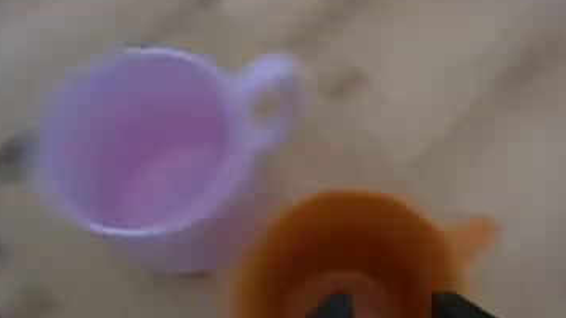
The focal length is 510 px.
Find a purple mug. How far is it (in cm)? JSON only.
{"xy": [150, 138], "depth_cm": 27.4}
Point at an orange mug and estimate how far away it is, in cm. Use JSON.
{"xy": [351, 242], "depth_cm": 25.2}
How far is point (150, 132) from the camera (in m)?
0.269
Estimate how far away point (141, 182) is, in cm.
28.4
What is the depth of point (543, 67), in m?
0.393
